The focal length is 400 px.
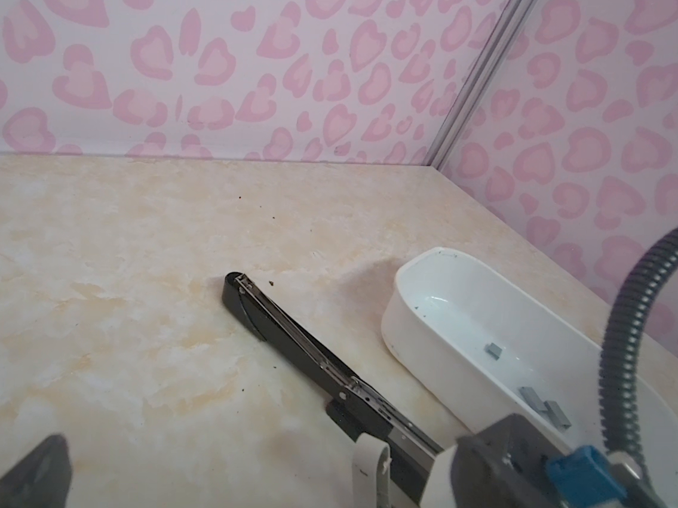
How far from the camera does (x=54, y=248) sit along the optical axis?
337 mm

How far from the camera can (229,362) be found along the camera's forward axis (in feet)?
1.10

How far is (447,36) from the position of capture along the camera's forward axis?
76.3 centimetres

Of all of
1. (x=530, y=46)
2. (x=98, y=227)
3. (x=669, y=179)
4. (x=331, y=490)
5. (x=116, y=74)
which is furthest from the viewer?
(x=530, y=46)

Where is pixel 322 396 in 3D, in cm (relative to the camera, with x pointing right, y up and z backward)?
(-1.8, -11.3, -35.5)

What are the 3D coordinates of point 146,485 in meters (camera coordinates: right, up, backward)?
(-0.123, -0.138, -0.243)

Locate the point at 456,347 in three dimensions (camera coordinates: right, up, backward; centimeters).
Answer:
(9.3, -7.3, -37.0)

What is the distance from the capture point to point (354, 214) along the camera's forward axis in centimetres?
62.5

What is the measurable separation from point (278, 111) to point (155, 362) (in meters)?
0.45

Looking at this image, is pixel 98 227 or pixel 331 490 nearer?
pixel 331 490

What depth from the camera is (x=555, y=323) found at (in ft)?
1.56

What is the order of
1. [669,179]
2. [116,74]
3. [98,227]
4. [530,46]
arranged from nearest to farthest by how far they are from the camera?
1. [98,227]
2. [116,74]
3. [669,179]
4. [530,46]

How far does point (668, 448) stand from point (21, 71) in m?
0.71

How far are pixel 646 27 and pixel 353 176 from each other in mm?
477

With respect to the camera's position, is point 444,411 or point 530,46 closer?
point 444,411

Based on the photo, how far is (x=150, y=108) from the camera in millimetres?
511

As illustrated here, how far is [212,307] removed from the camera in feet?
1.22

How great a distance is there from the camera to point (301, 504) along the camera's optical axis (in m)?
0.28

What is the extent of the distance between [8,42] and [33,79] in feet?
0.14

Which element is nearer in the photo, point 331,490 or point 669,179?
point 331,490

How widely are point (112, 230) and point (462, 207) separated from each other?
2.039 feet

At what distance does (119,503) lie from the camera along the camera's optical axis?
0.753 feet

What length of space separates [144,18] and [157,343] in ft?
1.23
